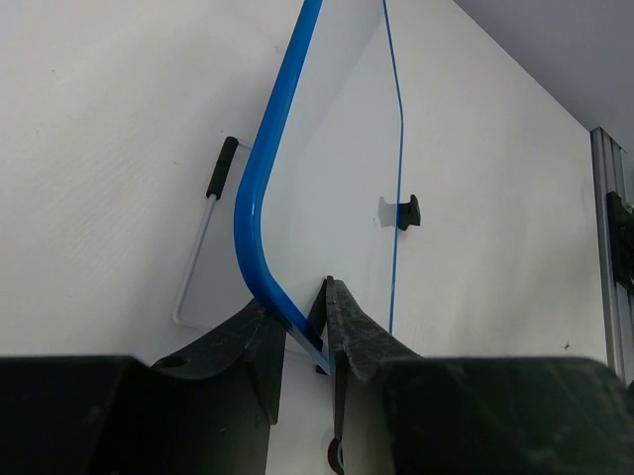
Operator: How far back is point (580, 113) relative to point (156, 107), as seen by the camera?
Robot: Close to 489 millimeters.
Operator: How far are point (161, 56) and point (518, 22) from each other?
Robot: They're about 678 millimeters apart.
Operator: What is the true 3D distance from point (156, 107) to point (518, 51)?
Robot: Estimated: 722 millimeters.
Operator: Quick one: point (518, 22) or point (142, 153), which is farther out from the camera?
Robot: Point (518, 22) sits farther back.
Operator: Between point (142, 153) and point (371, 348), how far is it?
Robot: I get 236 millimeters.
